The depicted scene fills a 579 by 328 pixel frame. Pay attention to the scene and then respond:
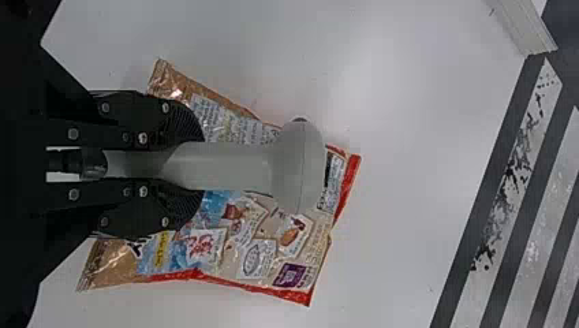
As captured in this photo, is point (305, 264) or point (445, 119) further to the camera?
point (445, 119)

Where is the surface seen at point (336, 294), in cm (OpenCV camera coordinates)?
(5.4, 16.9, 37.8)

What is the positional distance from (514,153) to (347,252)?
2306 mm

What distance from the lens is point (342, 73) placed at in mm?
339

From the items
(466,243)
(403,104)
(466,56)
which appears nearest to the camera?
(403,104)

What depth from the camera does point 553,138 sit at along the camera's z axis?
2410 millimetres

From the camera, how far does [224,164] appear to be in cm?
19.9

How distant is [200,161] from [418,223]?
36.2 centimetres

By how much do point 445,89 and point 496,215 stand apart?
2.116 meters

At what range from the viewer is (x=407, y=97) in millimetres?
398

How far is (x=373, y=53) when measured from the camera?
0.359 m

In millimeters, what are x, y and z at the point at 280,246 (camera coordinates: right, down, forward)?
(-12, 77, 273)

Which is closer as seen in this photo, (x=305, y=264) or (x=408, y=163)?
(x=305, y=264)

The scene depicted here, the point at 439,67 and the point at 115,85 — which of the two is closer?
the point at 115,85

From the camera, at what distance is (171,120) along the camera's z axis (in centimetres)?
19.3

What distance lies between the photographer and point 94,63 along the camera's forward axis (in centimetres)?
21.8

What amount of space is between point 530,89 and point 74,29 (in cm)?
268.8

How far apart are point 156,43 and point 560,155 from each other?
130.06 inches

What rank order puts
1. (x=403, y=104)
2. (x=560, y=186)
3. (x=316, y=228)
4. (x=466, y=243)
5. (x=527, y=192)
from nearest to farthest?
(x=316, y=228), (x=403, y=104), (x=466, y=243), (x=527, y=192), (x=560, y=186)

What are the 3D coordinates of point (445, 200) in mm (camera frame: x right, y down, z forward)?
(242, 60, 471)

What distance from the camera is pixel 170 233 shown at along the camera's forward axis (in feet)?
0.741

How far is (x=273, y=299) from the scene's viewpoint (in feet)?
1.076

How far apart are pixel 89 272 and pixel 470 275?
2376mm
